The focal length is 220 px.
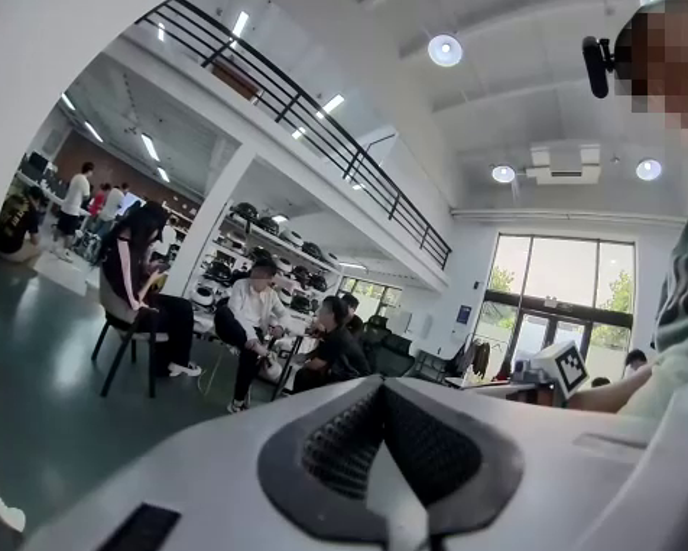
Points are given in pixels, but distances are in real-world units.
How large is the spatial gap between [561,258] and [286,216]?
6327mm

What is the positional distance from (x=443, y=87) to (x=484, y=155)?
2.054 metres

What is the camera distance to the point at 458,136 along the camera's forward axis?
437.1cm

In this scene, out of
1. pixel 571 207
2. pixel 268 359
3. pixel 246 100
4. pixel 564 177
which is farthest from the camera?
pixel 571 207

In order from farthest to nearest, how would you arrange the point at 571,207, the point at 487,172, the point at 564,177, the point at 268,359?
the point at 487,172 > the point at 571,207 > the point at 564,177 > the point at 268,359

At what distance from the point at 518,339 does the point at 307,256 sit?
4761 mm

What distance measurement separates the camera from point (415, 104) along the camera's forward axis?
13.385ft

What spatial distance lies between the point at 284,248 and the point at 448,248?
4473mm

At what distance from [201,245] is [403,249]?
349.6cm

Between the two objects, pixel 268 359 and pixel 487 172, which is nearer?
pixel 268 359

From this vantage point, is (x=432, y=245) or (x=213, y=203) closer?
(x=213, y=203)

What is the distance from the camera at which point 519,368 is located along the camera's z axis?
0.262 meters

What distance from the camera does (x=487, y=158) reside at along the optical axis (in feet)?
14.628

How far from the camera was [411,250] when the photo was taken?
4400 millimetres

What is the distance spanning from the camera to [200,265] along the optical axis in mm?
2386

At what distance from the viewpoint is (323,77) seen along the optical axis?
4.027m

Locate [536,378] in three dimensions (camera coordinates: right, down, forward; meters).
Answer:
(0.262, 0.148, 0.217)

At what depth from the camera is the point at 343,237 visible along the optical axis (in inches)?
178.74

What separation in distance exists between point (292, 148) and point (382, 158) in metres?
2.284

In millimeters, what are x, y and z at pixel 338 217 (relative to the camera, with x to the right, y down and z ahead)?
(-92, -932, 3461)

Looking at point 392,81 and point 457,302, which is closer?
point 392,81

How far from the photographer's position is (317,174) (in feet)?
9.732

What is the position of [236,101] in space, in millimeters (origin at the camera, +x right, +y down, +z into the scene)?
(-1380, -2070, 2143)
